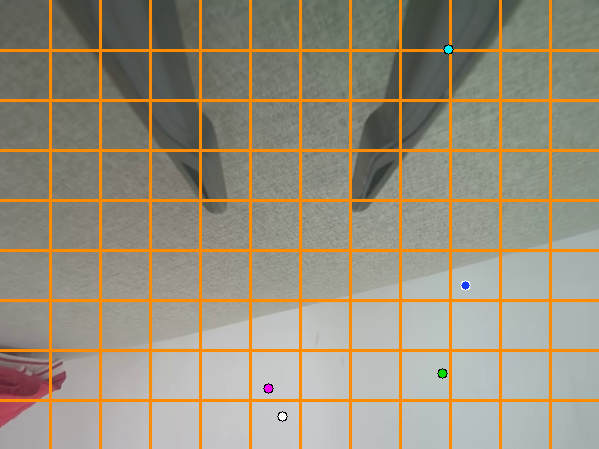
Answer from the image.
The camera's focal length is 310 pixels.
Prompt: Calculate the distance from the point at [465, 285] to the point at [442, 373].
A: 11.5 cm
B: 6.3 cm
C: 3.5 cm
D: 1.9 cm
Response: A

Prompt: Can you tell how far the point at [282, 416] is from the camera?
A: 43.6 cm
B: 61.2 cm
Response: A

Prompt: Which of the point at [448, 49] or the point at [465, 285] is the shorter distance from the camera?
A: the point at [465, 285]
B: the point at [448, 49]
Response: B

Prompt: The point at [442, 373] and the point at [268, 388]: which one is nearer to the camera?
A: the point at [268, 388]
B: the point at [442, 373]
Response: B

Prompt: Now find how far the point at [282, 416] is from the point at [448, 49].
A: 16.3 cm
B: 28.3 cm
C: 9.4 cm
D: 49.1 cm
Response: D

